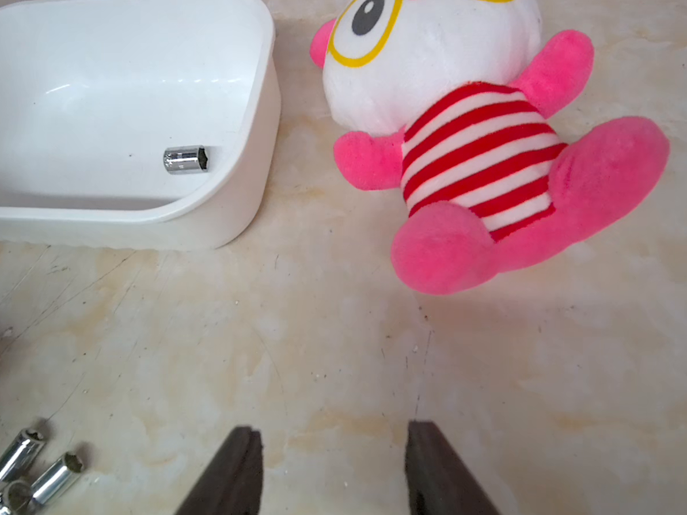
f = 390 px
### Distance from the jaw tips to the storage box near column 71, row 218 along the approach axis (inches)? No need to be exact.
4 in

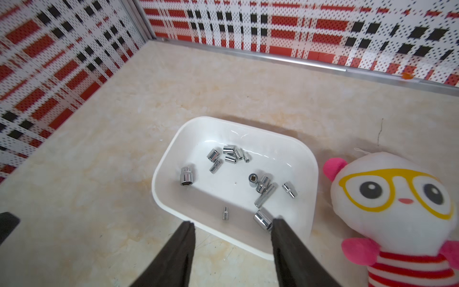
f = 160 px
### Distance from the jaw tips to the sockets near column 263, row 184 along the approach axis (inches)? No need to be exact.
6 in

